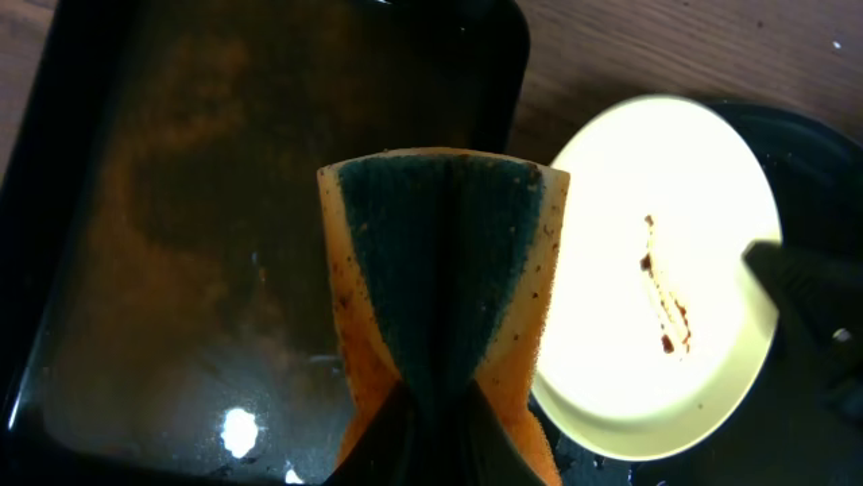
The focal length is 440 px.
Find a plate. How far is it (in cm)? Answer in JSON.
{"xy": [661, 323], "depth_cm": 25.2}
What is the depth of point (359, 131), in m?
0.224
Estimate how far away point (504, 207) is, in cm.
8.3
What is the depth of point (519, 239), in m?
0.085
